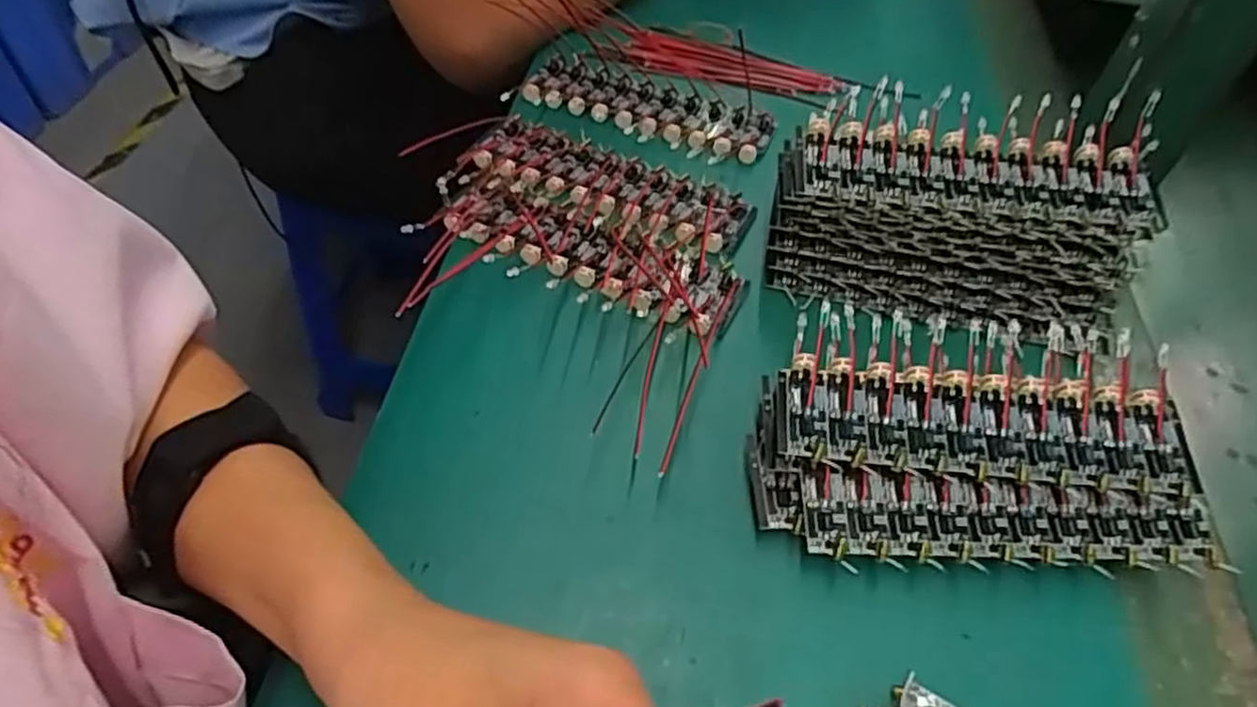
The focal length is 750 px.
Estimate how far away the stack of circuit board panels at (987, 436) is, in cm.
30.3
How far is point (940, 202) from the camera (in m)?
0.33
